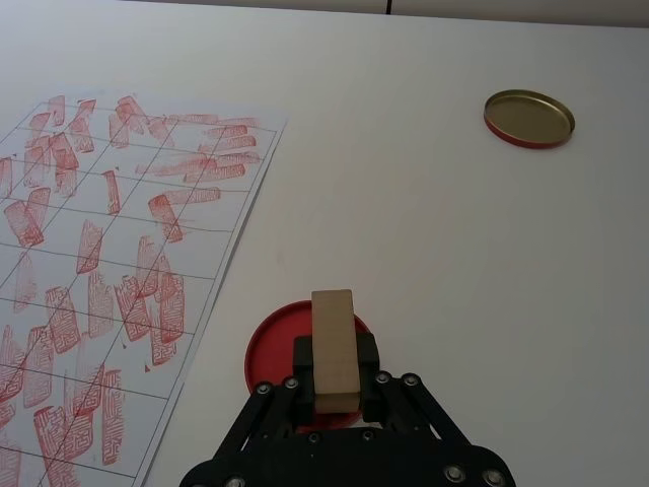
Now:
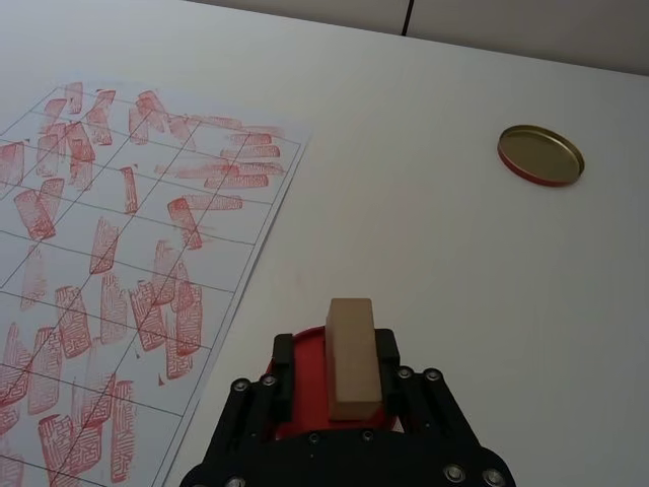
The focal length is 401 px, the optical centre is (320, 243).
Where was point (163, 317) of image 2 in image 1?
[147, 308]
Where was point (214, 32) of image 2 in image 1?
[189, 33]
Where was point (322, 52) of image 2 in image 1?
[296, 39]
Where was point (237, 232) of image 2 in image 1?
[216, 222]
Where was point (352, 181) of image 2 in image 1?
[328, 161]
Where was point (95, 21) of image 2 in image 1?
[75, 36]
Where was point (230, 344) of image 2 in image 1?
[212, 328]
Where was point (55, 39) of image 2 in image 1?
[37, 57]
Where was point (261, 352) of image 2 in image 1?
[242, 334]
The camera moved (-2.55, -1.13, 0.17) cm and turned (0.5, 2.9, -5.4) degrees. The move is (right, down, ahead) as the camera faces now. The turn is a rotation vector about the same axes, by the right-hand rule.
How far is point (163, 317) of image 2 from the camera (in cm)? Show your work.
In image 1: (147, 308)
Lens distortion: small
With the camera's turn undone = (147, 308) rotated by (-0.5, -2.9, 5.4) degrees = (116, 295)
Shift in x = 116 - 163 = -47 px
Pixels from centre = 116 - 320 = -204 px
Depth = (focal length * move right - pixels from centre * move ahead) / shift = (401 * (-2.55) - (-204) * 0.17) / (-47) = (-1022.55 - (-34.68)) / (-47) = -987.87 / (-47) = 21.0 cm
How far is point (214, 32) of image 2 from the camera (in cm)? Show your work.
In image 1: (189, 33)
Lens distortion: small
With the camera's turn undone = (189, 33) rotated by (-0.5, -2.9, 5.4) degrees = (187, 21)
Shift in x = 187 - 214 = -27 px
Pixels from centre = 187 - 320 = -133 px
Depth = (focal length * move right - pixels from centre * move ahead) / shift = (401 * (-2.55) - (-133) * 0.17) / (-27) = (-1022.55 - (-22.61)) / (-27) = -999.94 / (-27) = 37.0 cm
